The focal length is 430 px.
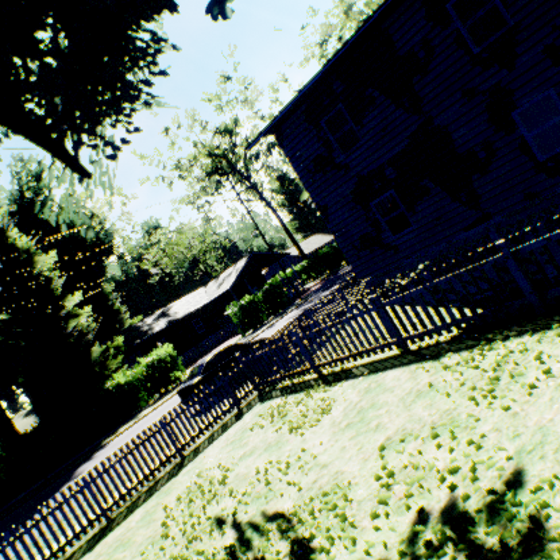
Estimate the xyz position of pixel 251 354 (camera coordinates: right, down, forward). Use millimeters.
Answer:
(-964, 2444, 13974)

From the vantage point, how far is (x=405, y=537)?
460 centimetres

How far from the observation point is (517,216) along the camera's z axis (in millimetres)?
13976

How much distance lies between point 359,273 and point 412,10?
28.8ft

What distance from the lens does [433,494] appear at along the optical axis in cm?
504

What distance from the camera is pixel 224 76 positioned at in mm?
51423

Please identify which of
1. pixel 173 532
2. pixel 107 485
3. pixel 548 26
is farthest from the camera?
pixel 548 26

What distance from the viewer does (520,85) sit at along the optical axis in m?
12.7

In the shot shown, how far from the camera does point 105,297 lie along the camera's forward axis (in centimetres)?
6119

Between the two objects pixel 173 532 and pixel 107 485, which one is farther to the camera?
pixel 107 485

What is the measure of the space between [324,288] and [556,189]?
82.1 ft

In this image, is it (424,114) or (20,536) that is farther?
(424,114)

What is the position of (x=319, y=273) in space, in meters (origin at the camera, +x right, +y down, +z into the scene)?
(4.95, -0.78, 58.20)

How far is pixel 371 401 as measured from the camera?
8.58 metres

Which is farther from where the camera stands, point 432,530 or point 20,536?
point 20,536

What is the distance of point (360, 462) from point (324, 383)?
479 cm

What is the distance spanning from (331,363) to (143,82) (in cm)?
830

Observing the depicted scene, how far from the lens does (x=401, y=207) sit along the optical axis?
624 inches

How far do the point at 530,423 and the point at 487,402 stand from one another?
84 cm

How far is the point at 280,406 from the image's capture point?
37.6 ft

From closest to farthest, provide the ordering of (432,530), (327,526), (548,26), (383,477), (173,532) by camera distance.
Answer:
(432,530) → (327,526) → (383,477) → (173,532) → (548,26)

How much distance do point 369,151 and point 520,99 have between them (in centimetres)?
457

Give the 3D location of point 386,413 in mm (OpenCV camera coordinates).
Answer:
(1841, 2363, 7720)
